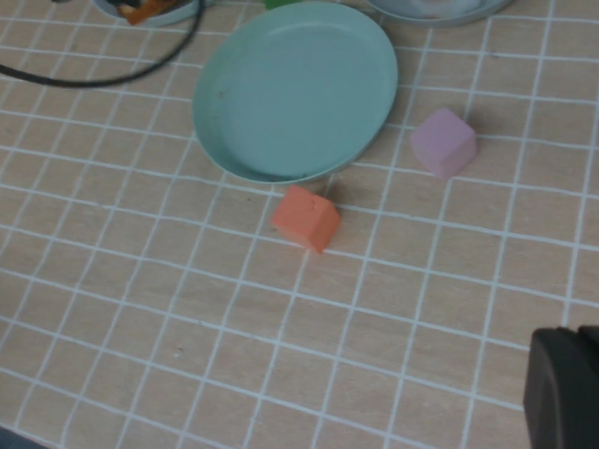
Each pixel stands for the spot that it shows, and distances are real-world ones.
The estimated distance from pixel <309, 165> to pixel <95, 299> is 22cm.
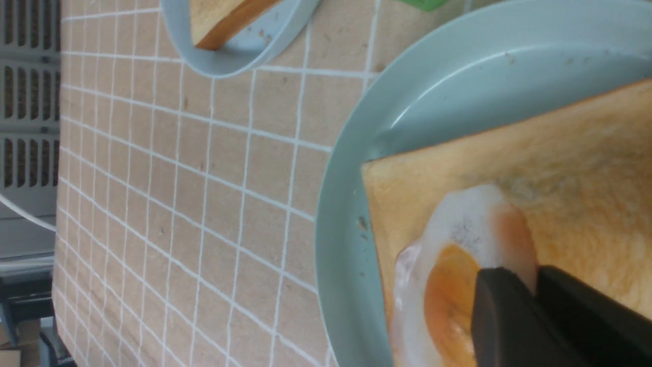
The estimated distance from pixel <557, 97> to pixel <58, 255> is 69cm.
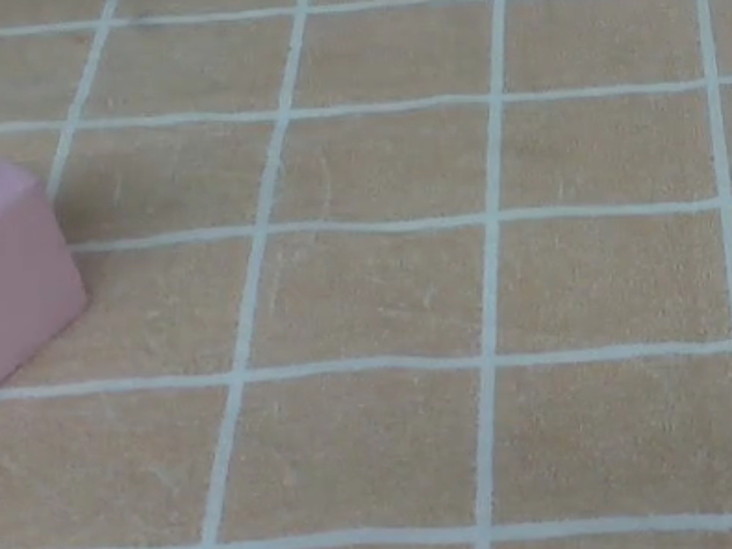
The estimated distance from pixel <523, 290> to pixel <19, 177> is 10cm.
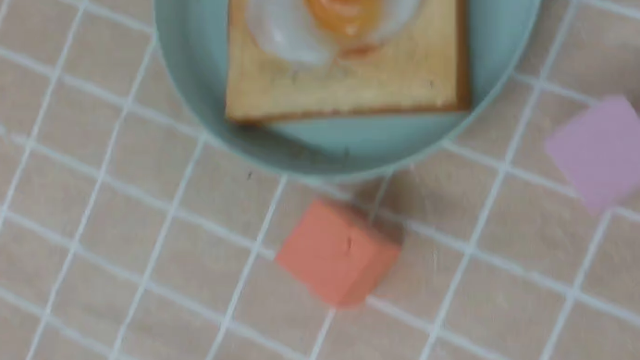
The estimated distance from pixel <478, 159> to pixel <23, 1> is 27cm.
